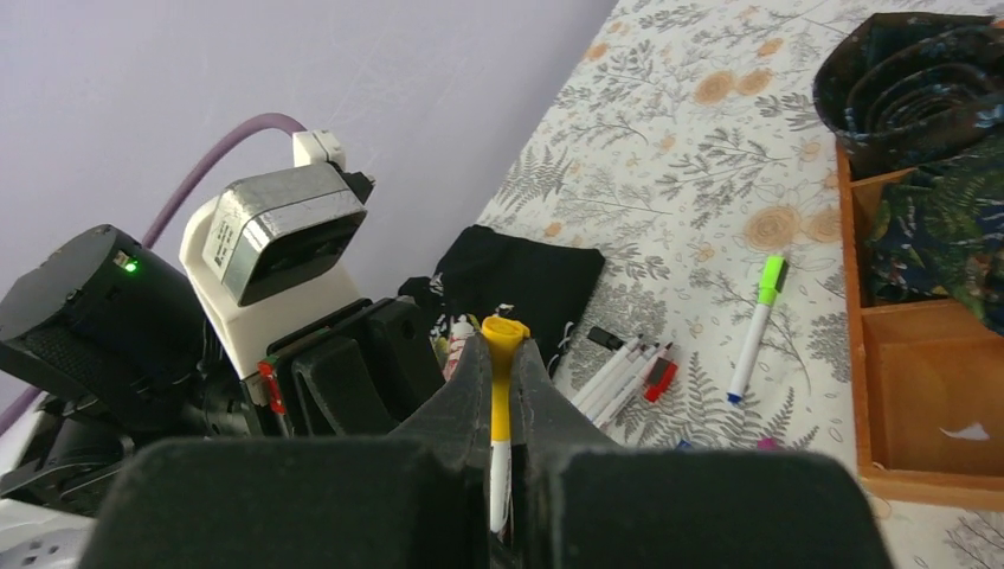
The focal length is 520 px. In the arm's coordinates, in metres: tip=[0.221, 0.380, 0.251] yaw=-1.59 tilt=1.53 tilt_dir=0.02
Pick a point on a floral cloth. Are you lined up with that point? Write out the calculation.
Floral cloth: at (674, 171)
Where the gripper would land, going straight down: (795, 505)
Offset right in the image ~ -0.017 m
Offset up in the image ~ 0.299 m
Image right, in the arm's axes = (cos(yaw), sin(yaw)) = (cos(-1.59), sin(-1.59)) = (-0.019, -1.000)
Image up, in the arm's axes = (-sin(yaw), cos(yaw)) = (1.000, -0.019)
Move = offset right * image right + offset up * image up = -0.017 * (-0.019, -1.000) + 0.299 * (1.000, -0.019) = (0.299, 0.011) m
New position = tip + move = (0.221, 0.380) + (0.299, 0.011) = (0.520, 0.391) m
Distance to move = sqrt(0.299**2 + 0.011**2) = 0.299 m
Lined up (within 0.02 m)? 0.299 >= 0.02, so no
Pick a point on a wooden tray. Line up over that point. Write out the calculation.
Wooden tray: at (925, 350)
Where the gripper would land, going straight down: (795, 505)
Offset right in the image ~ 0.091 m
Offset up in the image ~ 0.068 m
Image right, in the arm's axes = (cos(yaw), sin(yaw)) = (cos(-1.59), sin(-1.59)) = (-0.019, -1.000)
Image up, in the arm's axes = (-sin(yaw), cos(yaw)) = (1.000, -0.019)
Move = offset right * image right + offset up * image up = 0.091 * (-0.019, -1.000) + 0.068 * (1.000, -0.019) = (0.066, -0.092) m
New position = tip + move = (0.221, 0.380) + (0.066, -0.092) = (0.287, 0.288) m
Distance to move = sqrt(0.066**2 + (-0.092)**2) = 0.113 m
Already lined up (within 0.02 m)? 0.113 >= 0.02, so no
